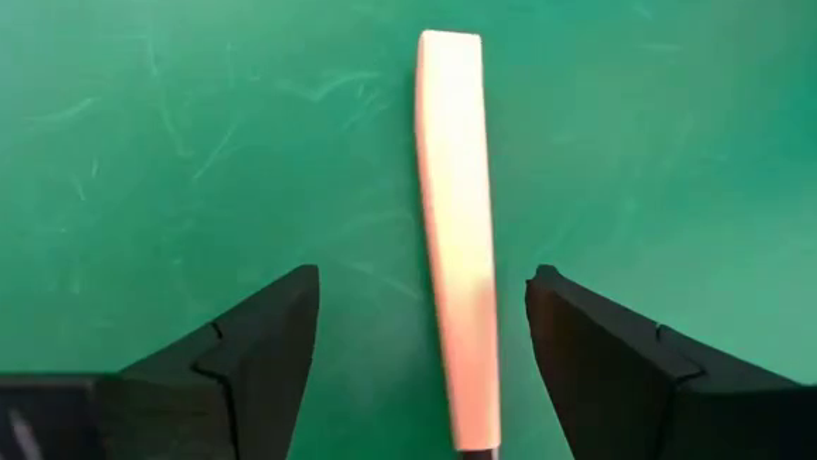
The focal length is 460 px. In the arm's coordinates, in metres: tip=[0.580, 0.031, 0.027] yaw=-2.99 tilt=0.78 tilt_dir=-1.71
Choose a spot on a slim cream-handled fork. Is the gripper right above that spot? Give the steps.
Slim cream-handled fork: pixel (457, 220)
Where the gripper would land: (397, 300)
Gap right in the picture: about 0.011 m
Gap up in the picture: about 0.018 m
Picture right, in the arm's axes = (cos(yaw), sin(yaw)) = (cos(-2.99), sin(-2.99)) = (-0.989, -0.151)
Picture up, in the arm's axes = (-sin(yaw), cos(yaw)) = (0.151, -0.989)
Move = gap right * picture right + gap up * picture up = 0.011 * (-0.989, -0.151) + 0.018 * (0.151, -0.989) = (-0.008, -0.019) m
New position = tip + move = (0.580, 0.031) + (-0.008, -0.019) = (0.572, 0.012) m
Length of the move = sqrt((-0.008)^2 + (-0.019)^2) = 0.021 m
Lined up (within 0.02 m)? 0.021 >= 0.02, so no
